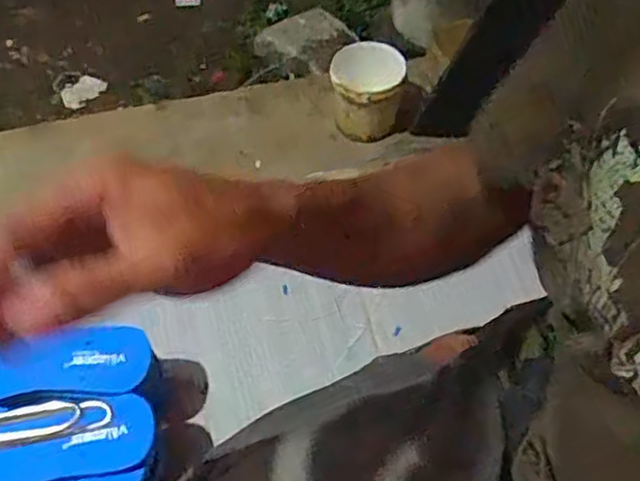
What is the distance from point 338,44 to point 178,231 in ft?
4.328

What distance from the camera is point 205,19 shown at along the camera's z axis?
1632 mm

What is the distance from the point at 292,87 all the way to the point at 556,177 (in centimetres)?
87.8

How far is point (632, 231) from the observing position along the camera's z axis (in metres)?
0.273

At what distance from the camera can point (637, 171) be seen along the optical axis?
270mm

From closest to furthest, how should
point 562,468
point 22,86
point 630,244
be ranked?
point 630,244
point 562,468
point 22,86

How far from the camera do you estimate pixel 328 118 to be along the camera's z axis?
113.3cm

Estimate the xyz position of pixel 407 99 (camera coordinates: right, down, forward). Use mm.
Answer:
(144, -232, 1062)

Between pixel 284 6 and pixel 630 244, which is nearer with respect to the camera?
pixel 630 244

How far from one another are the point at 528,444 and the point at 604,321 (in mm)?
211

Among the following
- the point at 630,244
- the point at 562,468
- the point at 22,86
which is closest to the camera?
the point at 630,244

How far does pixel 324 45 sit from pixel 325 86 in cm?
34.1

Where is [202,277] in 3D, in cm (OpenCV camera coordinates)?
(-4.5, 1.4, 24.7)

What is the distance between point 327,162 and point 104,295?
90.3 centimetres

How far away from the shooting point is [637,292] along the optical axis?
27.0cm

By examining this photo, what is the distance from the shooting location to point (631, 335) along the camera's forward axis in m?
0.279

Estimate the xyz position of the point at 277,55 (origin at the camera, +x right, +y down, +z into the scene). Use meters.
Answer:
(-0.093, -0.408, 1.426)

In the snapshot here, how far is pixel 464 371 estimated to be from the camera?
20.33 inches

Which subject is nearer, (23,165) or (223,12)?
(23,165)

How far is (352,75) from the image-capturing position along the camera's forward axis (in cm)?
108.0

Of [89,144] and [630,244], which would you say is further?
[89,144]

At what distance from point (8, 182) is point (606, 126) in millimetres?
1068

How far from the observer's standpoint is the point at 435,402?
0.499m
